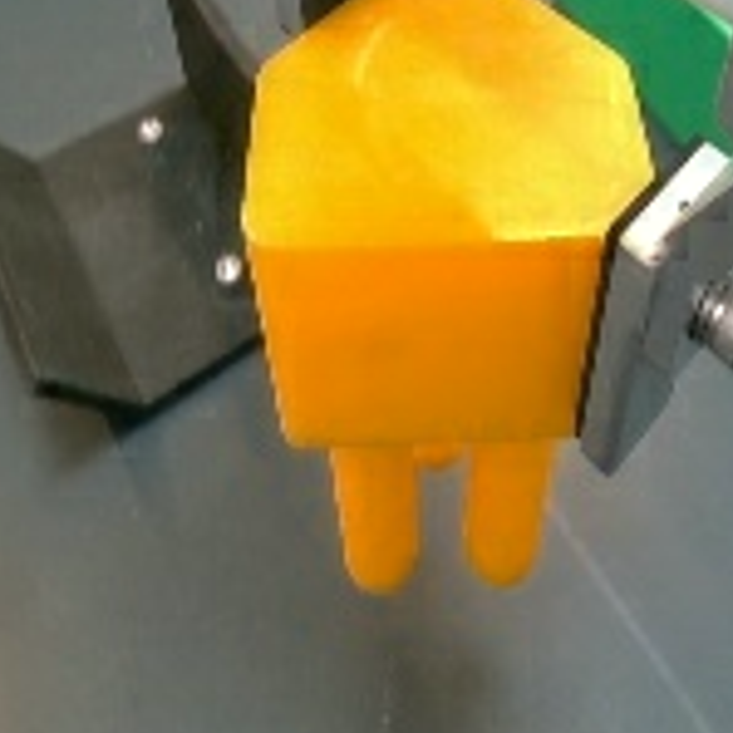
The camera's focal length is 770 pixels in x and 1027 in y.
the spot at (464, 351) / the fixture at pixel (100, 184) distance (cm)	25
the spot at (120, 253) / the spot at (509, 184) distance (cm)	23
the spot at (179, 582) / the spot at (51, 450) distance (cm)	6
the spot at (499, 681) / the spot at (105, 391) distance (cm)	15
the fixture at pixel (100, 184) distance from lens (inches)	13
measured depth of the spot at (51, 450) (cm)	28
